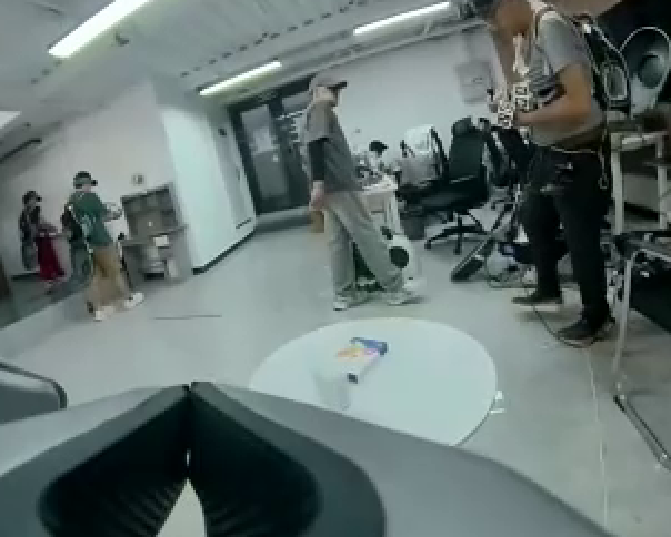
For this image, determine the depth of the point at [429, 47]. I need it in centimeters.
496 centimeters
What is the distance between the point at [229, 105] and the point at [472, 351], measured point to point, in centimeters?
574 centimeters
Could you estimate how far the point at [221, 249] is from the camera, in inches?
181 inches
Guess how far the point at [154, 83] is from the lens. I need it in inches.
135 inches
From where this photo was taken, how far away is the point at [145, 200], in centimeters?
378 centimeters
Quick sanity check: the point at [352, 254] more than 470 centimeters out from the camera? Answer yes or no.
No
